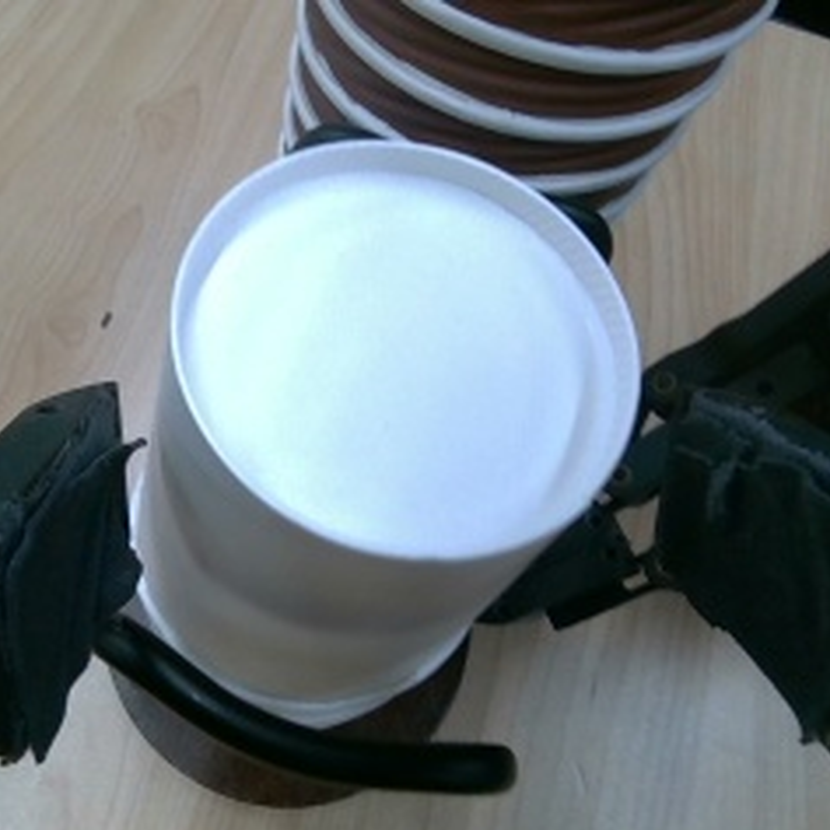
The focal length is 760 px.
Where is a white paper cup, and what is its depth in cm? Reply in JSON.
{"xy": [397, 393], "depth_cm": 10.5}
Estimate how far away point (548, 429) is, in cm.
10.6
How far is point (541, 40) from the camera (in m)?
0.125
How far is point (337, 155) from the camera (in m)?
0.115
